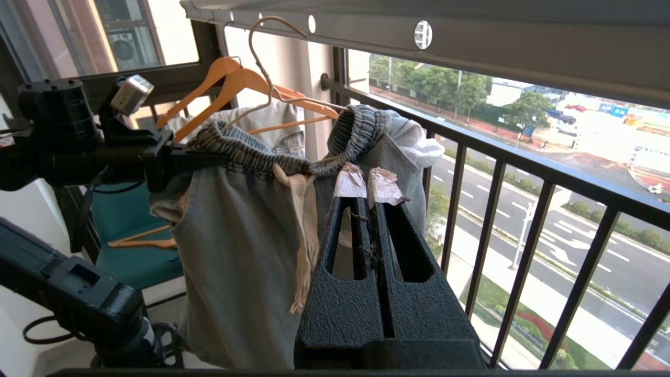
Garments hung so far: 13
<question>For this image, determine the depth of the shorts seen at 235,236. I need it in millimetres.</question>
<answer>502 millimeters</answer>
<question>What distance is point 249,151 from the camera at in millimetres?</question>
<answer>466 millimeters</answer>
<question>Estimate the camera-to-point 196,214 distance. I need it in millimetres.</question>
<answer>473 millimeters</answer>
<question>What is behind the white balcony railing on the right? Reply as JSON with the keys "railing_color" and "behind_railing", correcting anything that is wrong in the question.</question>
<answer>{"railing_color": "black, not white", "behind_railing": "a road with greenery alongside it"}</answer>
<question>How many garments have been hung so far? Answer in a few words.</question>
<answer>13 garments</answer>
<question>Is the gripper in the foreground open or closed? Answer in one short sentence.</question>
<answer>The gripper is closed, or very nearly so.</answer>
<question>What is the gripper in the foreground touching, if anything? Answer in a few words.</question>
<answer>Grey garment, near its waistband</answer>
